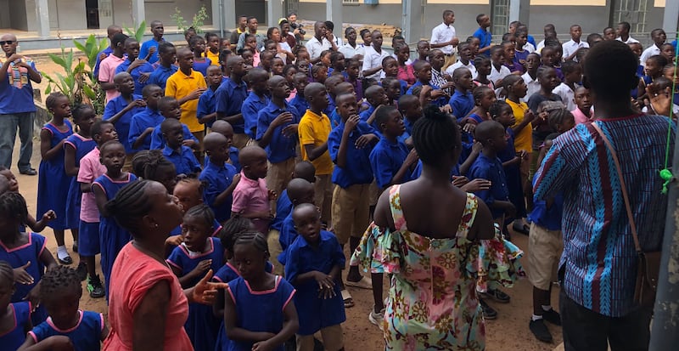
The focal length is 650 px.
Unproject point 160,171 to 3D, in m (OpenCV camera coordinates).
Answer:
(-1.19, -0.03, 4.34)

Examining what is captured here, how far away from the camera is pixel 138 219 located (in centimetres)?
230

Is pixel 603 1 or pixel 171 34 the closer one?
pixel 603 1

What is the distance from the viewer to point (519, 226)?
6.20m

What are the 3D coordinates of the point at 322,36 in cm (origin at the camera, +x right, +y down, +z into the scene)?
(-29, -231, 1089)

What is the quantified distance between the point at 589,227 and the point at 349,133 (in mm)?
2718

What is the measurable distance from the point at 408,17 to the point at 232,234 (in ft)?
39.7

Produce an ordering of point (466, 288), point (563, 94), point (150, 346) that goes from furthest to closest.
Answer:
1. point (563, 94)
2. point (466, 288)
3. point (150, 346)

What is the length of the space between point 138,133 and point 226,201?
1.82 m

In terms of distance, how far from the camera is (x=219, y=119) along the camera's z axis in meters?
6.87

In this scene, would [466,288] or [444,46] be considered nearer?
[466,288]

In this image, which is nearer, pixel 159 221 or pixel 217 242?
pixel 159 221

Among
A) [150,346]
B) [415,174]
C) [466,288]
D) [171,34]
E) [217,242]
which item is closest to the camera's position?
[150,346]

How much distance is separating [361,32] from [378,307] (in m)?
6.87

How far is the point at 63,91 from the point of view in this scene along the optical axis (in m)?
10.3

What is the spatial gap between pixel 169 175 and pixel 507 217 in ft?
8.62

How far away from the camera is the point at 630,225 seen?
2389mm

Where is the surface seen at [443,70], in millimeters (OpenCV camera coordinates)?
(1709, -1730, 10703)

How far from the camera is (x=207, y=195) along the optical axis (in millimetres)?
4715

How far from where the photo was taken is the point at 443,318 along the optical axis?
2580 millimetres

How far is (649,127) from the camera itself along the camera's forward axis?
2410 millimetres

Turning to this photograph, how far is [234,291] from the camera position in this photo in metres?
3.23

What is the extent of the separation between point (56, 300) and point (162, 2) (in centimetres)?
2324
